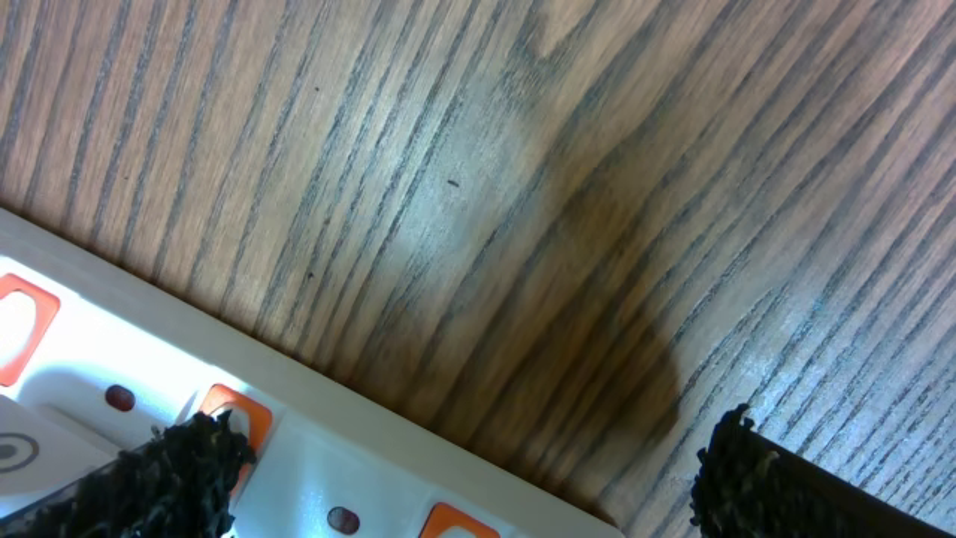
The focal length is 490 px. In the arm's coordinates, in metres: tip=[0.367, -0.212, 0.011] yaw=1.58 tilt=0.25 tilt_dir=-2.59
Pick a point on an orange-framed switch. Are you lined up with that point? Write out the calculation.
Orange-framed switch: at (32, 292)
Where the gripper would land: (485, 392)
Gap right in the image ≈ -0.102 m
Gap up in the image ≈ 0.025 m
Image right, in the arm's axes = (cos(yaw), sin(yaw)) = (cos(1.58), sin(1.58)) = (-0.009, 1.000)
Image up, in the arm's axes = (-sin(yaw), cos(yaw)) = (-1.000, -0.009)
Move = gap right × image right + gap up × image up = -0.102 × (-0.009, 1.000) + 0.025 × (-1.000, -0.009) = (-0.024, -0.102) m
Goal = tip + move = (0.367, -0.212) + (-0.024, -0.102) = (0.343, -0.314) m
Distance to move = √((-0.024)² + (-0.102)²) = 0.105 m
Lined up (within 0.02 m)? 0.105 ≥ 0.02, so no
